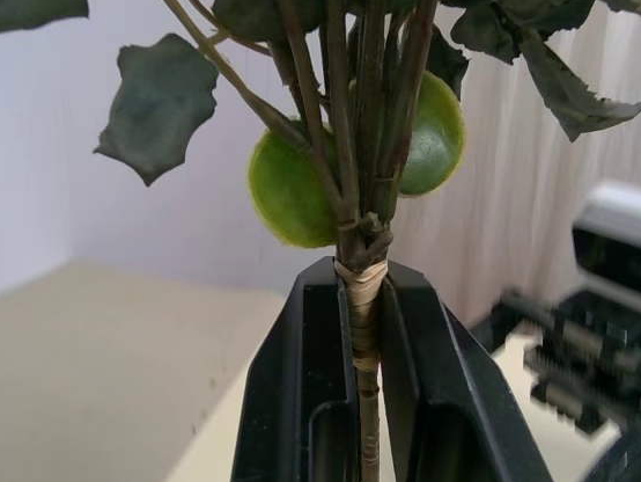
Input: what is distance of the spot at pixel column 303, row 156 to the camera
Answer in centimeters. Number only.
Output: 8.3
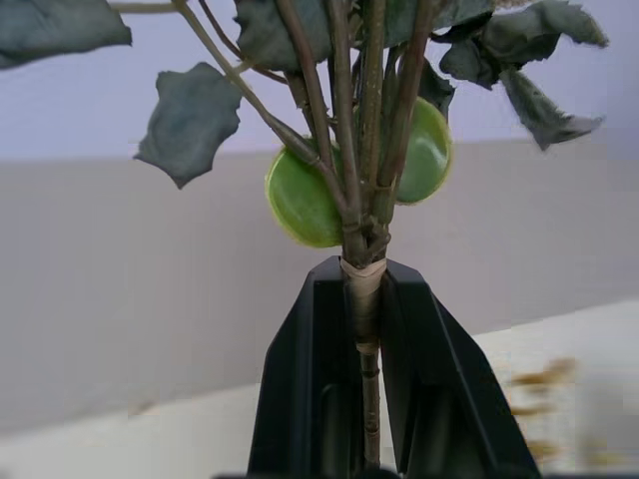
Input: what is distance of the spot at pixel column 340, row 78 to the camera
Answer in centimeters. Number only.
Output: 7.4
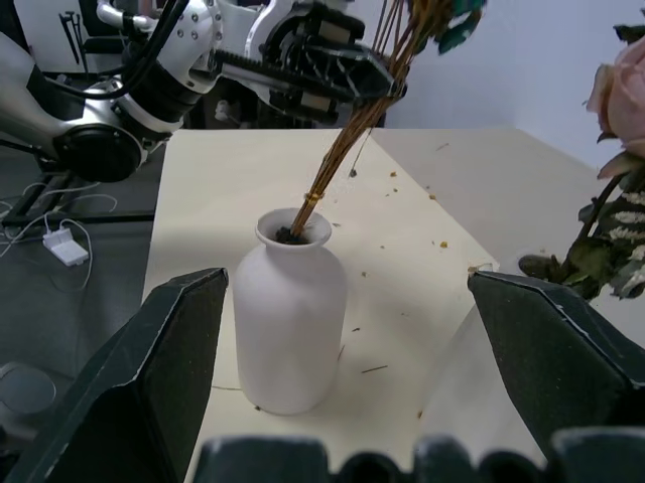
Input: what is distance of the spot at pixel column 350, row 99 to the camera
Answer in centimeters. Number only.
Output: 18.8
